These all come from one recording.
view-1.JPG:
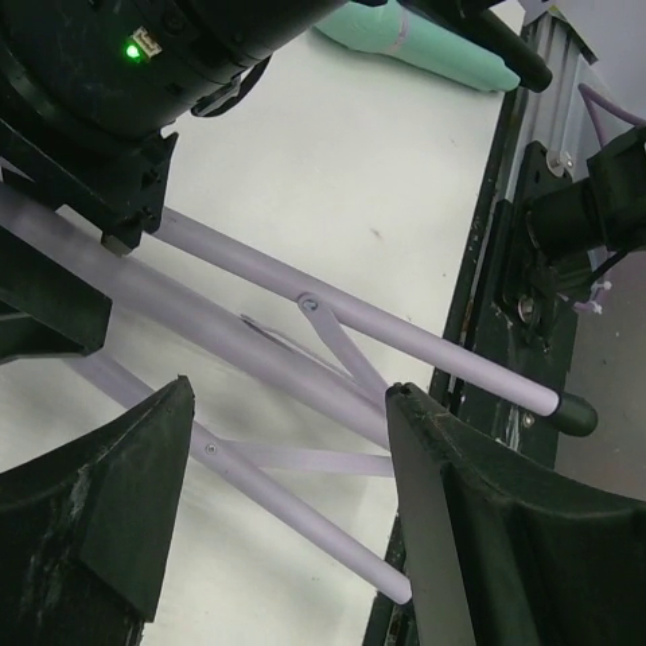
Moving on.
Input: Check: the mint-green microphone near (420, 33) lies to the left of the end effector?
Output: no
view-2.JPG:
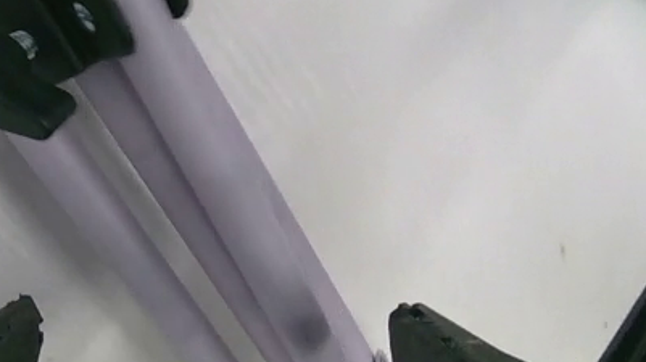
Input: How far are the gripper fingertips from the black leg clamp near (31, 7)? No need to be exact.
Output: 0.08 meters
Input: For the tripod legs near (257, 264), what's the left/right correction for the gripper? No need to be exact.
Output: right: 0.01 meters
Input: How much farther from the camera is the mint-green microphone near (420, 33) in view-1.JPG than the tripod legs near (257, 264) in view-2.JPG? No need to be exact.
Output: 0.27 meters
